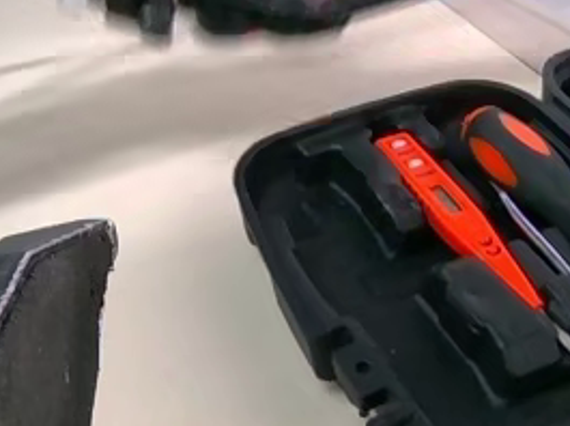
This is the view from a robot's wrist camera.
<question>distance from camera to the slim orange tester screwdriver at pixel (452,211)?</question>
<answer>12.8 in.</answer>
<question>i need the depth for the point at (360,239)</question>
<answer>12.9 in.</answer>
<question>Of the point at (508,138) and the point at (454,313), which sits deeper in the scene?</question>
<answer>The point at (508,138).</answer>
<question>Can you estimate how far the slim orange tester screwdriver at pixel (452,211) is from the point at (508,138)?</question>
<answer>2.0 in.</answer>
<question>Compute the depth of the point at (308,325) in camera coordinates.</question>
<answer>11.3 in.</answer>
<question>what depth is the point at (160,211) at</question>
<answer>14.7 in.</answer>
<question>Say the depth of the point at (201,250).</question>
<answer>13.9 in.</answer>
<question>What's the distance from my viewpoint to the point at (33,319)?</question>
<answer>3.0 in.</answer>
